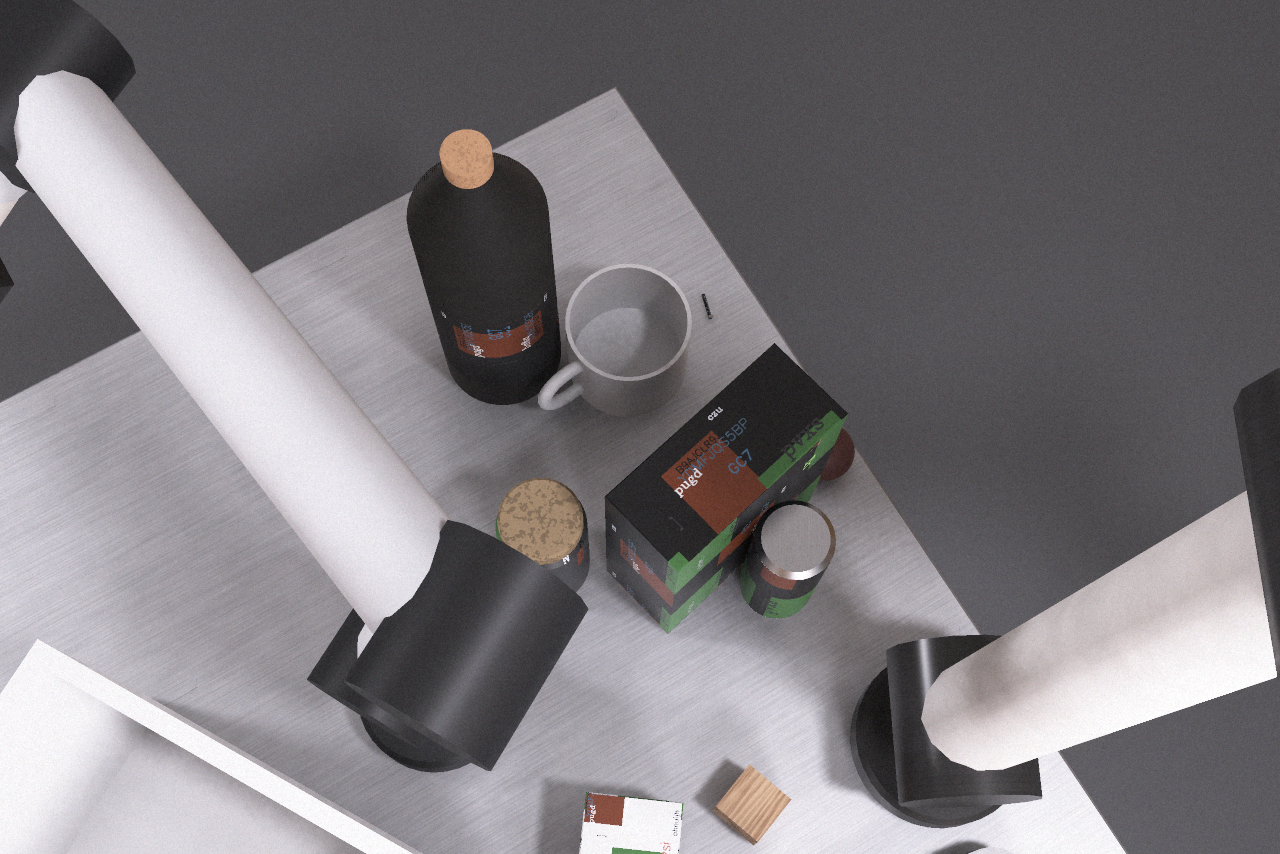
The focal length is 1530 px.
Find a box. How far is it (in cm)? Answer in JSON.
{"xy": [718, 486], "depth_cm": 93.2}
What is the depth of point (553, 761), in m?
1.073
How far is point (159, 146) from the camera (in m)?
2.138
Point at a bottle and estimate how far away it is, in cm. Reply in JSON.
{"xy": [487, 269], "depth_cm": 93.1}
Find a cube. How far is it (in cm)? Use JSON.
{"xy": [752, 805], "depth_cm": 103.0}
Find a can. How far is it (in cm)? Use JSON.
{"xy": [786, 558], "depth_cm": 98.4}
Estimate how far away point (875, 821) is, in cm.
106.3
